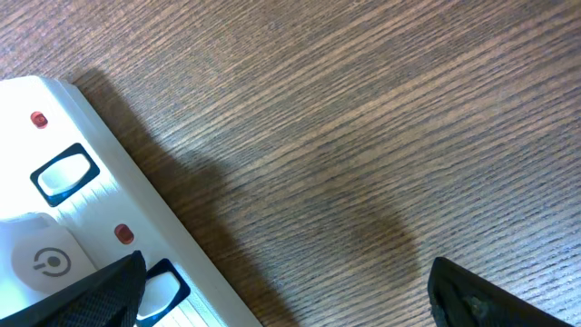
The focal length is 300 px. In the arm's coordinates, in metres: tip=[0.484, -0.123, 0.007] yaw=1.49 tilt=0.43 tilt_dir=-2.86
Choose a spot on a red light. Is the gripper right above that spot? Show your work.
Red light: at (37, 117)
Spot straight below the gripper: (295, 252)
Gap right in the image ~ -0.091 m
Gap up in the image ~ 0.050 m
Image right, in the arm's axes = (cos(yaw), sin(yaw)) = (cos(1.49), sin(1.49)) = (0.081, 0.997)
Image up, in the arm's axes = (-sin(yaw), cos(yaw)) = (-0.997, 0.081)
Move = gap right * image right + gap up * image up = -0.091 * (0.081, 0.997) + 0.050 * (-0.997, 0.081) = (-0.057, -0.087) m
New position = tip + move = (0.484, -0.123) + (-0.057, -0.087) = (0.427, -0.210) m
Distance to move = sqrt((-0.057)**2 + (-0.087)**2) = 0.104 m
Lined up (within 0.02 m)? 0.104 >= 0.02, so no
